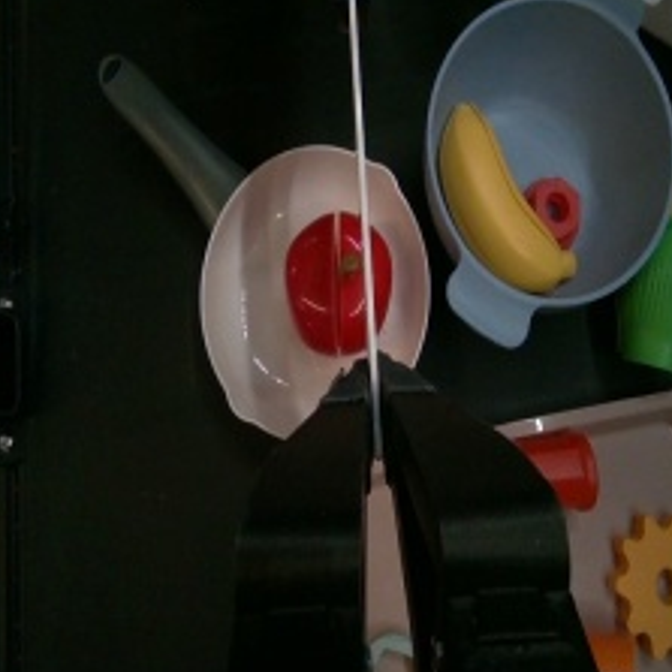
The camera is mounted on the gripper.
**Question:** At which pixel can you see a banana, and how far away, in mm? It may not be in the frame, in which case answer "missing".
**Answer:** x=501, y=203, 239 millimetres

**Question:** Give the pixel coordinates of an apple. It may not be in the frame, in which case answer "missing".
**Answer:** x=332, y=275

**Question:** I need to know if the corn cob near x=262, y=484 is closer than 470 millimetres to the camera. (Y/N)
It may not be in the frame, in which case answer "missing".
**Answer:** missing

